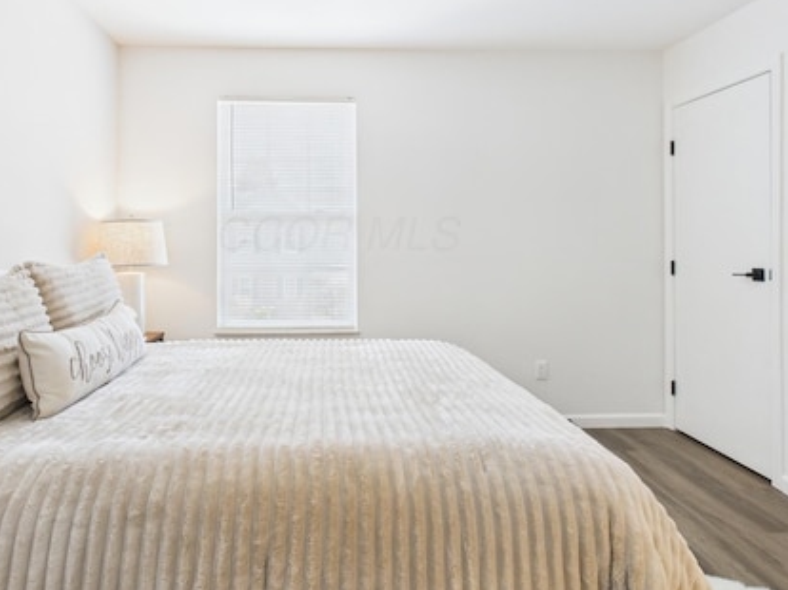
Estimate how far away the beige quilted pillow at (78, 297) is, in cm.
209.5
